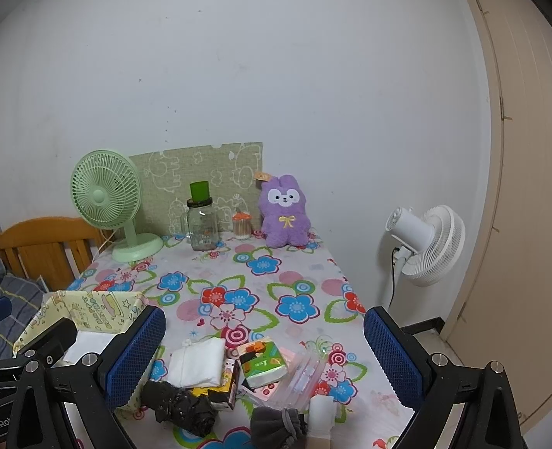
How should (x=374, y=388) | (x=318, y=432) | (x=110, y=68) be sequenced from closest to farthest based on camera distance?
(x=318, y=432) → (x=374, y=388) → (x=110, y=68)

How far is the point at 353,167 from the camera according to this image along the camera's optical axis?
2.485 ft

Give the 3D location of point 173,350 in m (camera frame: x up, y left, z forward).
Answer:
(-0.197, 0.161, 0.314)

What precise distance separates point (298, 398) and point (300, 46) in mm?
854

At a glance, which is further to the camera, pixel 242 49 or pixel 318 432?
pixel 242 49

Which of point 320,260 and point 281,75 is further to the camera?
point 281,75

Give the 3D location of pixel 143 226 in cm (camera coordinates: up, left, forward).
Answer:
(0.0, 45.8, 74.0)

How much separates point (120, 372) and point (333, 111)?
788mm

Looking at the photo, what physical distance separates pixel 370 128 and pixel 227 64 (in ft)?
1.644

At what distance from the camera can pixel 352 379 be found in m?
0.265

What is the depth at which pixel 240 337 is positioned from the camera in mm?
348

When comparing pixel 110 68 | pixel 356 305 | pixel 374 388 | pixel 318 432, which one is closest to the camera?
pixel 318 432

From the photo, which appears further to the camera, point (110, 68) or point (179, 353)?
point (110, 68)

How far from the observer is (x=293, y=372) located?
0.266 metres

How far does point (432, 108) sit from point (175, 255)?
104.1 centimetres

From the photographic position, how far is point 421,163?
0.773m

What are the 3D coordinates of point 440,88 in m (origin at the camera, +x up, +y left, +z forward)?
(0.553, -0.659, 0.668)

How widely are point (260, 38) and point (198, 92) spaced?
0.262 meters

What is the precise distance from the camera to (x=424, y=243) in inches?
25.87

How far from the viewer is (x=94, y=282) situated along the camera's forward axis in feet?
1.559

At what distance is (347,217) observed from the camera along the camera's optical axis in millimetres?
816

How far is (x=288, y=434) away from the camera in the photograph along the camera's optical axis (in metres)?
0.173

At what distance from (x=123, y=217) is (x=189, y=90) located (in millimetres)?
422
